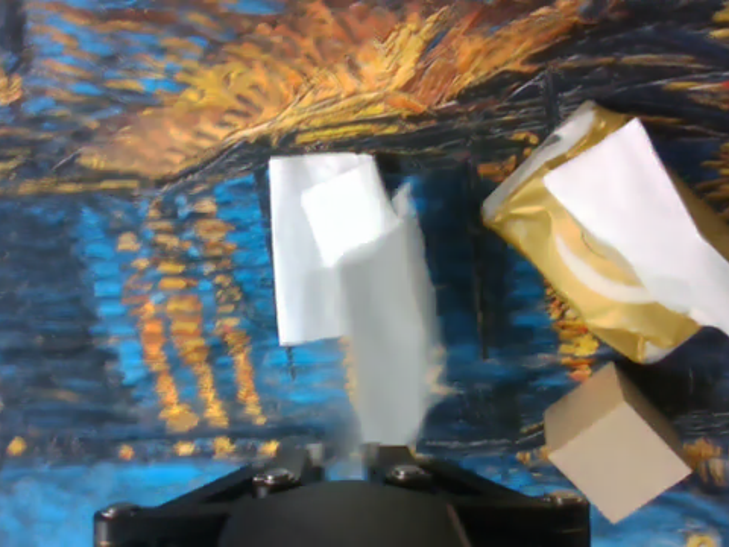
Q: How far does the spot at (304,249) sit from the spot at (606,266)?
A: Roughly 196 millimetres.
Q: From the camera's point of view, which is nearer: the spot at (304,249) or the point at (728,104)?
A: The point at (728,104).
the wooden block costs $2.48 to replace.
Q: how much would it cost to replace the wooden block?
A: it would cost $2.48 to replace.
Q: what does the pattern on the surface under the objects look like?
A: it looks like a painting with thick blue, yellow and orange brush strokes.
Q: Estimate the distance that separates the point at (492,120) and the point at (460,192).
A: Roughly 48 millimetres.
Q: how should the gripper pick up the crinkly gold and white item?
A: grip it gently across its sides so the wrapping doesn't get crushed or torn.
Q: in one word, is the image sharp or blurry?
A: blurry
